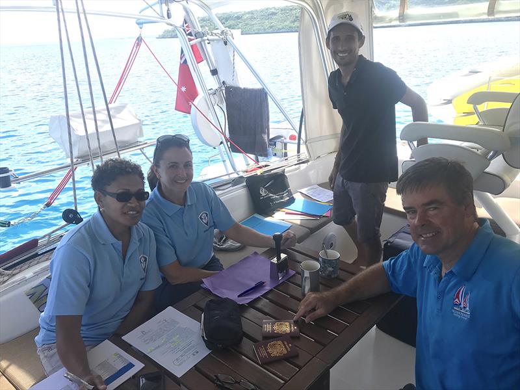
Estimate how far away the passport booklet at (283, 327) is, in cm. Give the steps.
Opposite edges: (261, 328), (298, 328)
Actual span across the line of sight ≈ 12.0 cm
Span in the image = 298 − 261 = 37 px
Focal length ≈ 380 px
Depth = focal length × actual span / span in the image = 380 × 12.0 / 37 = 123.2 cm
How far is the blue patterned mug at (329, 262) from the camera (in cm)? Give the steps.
Opposite edges: (329, 249), (329, 278)
Actual span across the line of sight ≈ 11.7 cm
Span in the image = 278 − 249 = 29 px
Depth = focal length × actual span / span in the image = 380 × 11.7 / 29 = 153.3 cm
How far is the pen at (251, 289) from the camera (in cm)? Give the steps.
Opposite edges: (237, 296), (264, 281)
Actual span across the line of sight ≈ 11.9 cm
Span in the image = √((264 − 237)² + (296 − 281)²) = 31 px
Depth = focal length × actual span / span in the image = 380 × 11.9 / 31 = 145.9 cm
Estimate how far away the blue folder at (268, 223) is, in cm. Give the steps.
Opposite edges: (244, 219), (286, 231)
Actual span across the line of sight ≈ 31.7 cm
Span in the image = √((286 − 244)² + (231 − 219)²) = 44 px
Depth = focal length × actual span / span in the image = 380 × 31.7 / 44 = 273.8 cm
